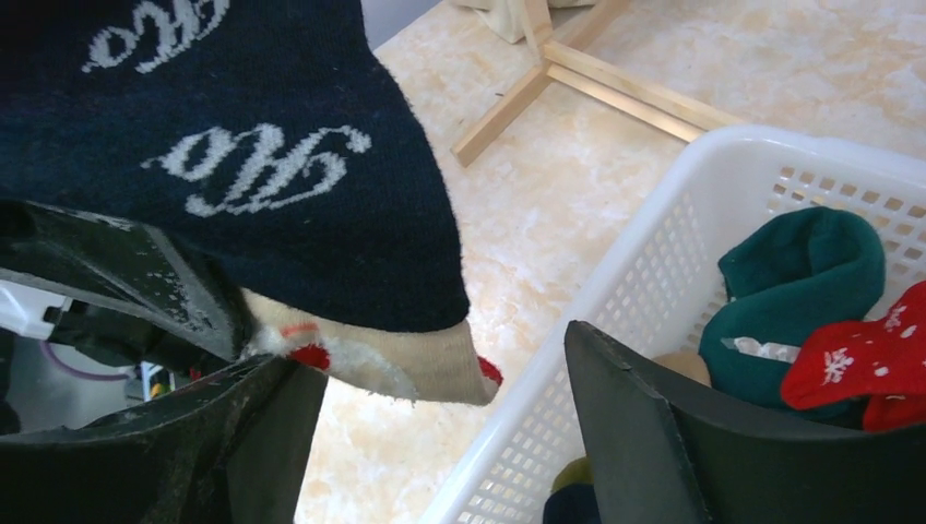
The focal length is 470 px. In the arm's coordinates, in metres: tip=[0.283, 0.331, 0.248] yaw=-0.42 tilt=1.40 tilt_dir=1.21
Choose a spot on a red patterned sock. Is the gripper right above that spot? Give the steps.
Red patterned sock: pixel (863, 355)
Spot straight below the gripper: (450, 330)
Error right in the picture ≈ 0.155 m
Error up in the picture ≈ 0.013 m (measured in the arm's xy plane; from this camera angle, the point appears below the landing spot)
Picture right, in the arm's axes = (cos(yaw), sin(yaw)) = (cos(-0.42), sin(-0.42)) = (0.913, -0.408)
Picture up, in the arm's axes = (-sin(yaw), cos(yaw)) = (0.408, 0.913)
Move = error right · picture right + error up · picture up = 0.155 · (0.913, -0.408) + 0.013 · (0.408, 0.913) = (0.147, -0.051) m
Goal = tip + move = (0.283, 0.331) + (0.147, -0.051) = (0.430, 0.280) m
Distance to move = √(0.147² + (-0.051)²) = 0.156 m
Lined up (within 0.02 m)? 0.156 ≥ 0.02, so no
